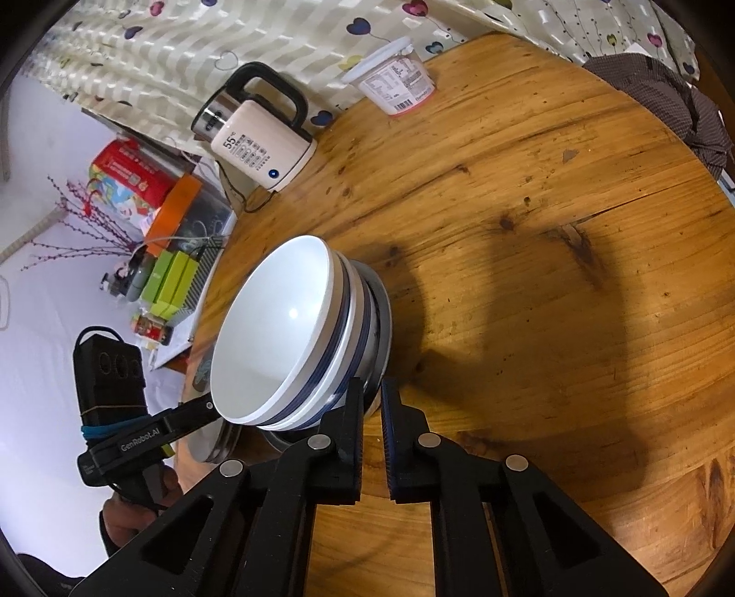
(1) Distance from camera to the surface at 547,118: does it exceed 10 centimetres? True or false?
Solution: True
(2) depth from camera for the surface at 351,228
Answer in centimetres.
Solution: 27.0 centimetres
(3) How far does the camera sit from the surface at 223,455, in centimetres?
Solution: 23.1 centimetres
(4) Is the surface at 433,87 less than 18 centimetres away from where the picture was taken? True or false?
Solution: False
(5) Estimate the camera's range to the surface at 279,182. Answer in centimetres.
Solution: 48.6 centimetres
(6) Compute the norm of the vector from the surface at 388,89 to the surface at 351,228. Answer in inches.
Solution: 8.1 inches
